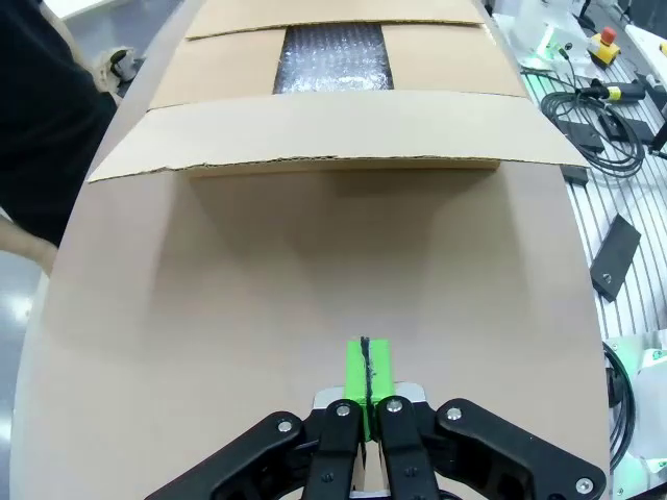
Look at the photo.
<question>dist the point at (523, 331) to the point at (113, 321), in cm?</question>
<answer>39.2 cm</answer>
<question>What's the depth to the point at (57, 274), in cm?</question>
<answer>35.8 cm</answer>
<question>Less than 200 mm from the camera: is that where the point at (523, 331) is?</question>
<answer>No</answer>
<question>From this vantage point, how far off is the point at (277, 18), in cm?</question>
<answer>35.8 cm</answer>
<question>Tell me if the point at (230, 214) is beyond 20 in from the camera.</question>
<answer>No</answer>
